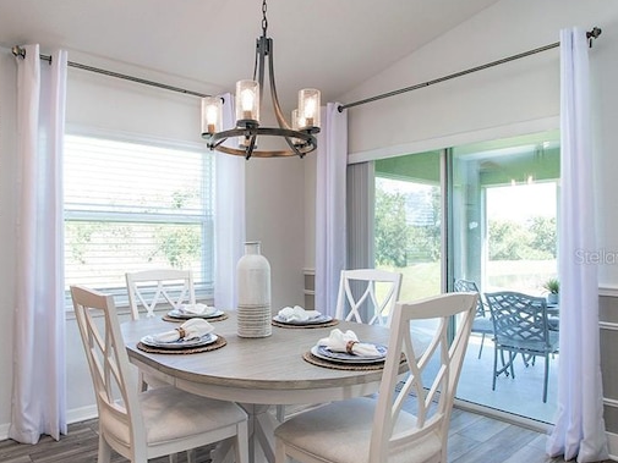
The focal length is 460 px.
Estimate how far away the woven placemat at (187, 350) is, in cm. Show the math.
Edge pixels: (139, 349), (226, 342)
Actual size ≈ 34.8 cm
Size in the image = √((226 − 139)² + (349 − 342)²) = 87 px
Depth = focal length × actual size ÷ size in the image = 460 × 34.8 ÷ 87 = 184.0 cm
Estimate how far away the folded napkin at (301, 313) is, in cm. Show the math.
Edge pixels: (275, 316), (322, 316)
Actual size ≈ 24.9 cm
Size in the image = 322 − 275 = 47 px
Depth = focal length × actual size ÷ size in the image = 460 × 24.9 ÷ 47 = 243.7 cm
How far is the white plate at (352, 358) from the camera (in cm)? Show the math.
Edge pixels: (310, 354), (385, 355)
Actual size ≈ 27.3 cm
Size in the image = √((385 − 310)² + (355 − 354)²) = 75 px
Depth = focal length × actual size ÷ size in the image = 460 × 27.3 ÷ 75 = 167.4 cm
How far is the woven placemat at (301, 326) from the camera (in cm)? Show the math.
Edge pixels: (272, 325), (338, 323)
Actual size ≈ 33.2 cm
Size in the image = √((338 − 272)² + (325 − 323)²) = 66 px
Depth = focal length × actual size ÷ size in the image = 460 × 33.2 ÷ 66 = 231.4 cm
